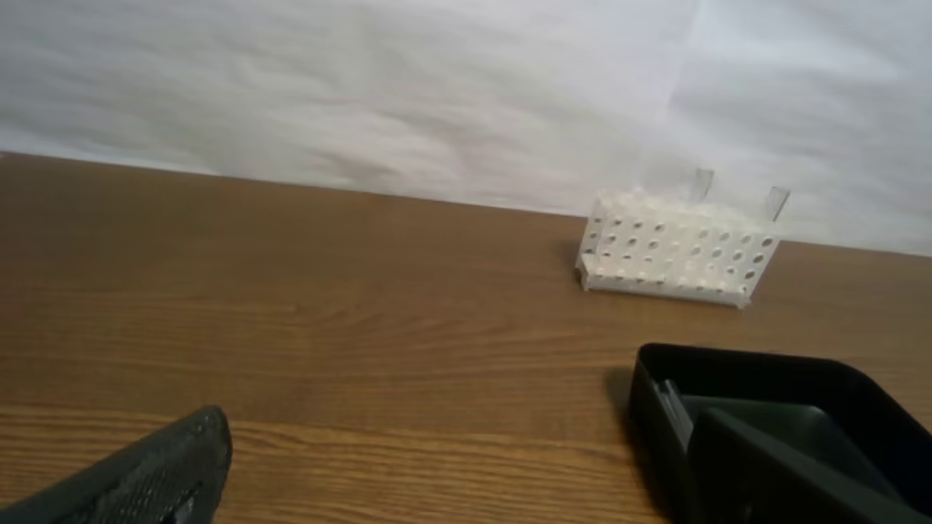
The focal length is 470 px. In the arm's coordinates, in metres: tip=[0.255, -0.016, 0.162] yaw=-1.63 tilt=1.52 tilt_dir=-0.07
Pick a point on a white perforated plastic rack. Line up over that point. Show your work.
White perforated plastic rack: at (667, 248)
Spot straight below the gripper: below the picture
Error right in the picture ≈ 0.215 m
Error up in the picture ≈ 0.349 m
Picture right, in the arm's axes = (cos(yaw), sin(yaw)) = (cos(-1.63), sin(-1.63)) = (-0.059, -0.998)
Picture up, in the arm's axes = (-sin(yaw), cos(yaw)) = (0.998, -0.059)
Move = error right * picture right + error up * picture up = 0.215 * (-0.059, -0.998) + 0.349 * (0.998, -0.059) = (0.336, -0.235) m
Goal = tip + move = (0.255, -0.016) + (0.336, -0.235) = (0.591, -0.251) m
Distance to move = sqrt(0.336^2 + (-0.235)^2) = 0.410 m
Lined up to begin with (within 0.02 m)? 0.410 >= 0.02, so no
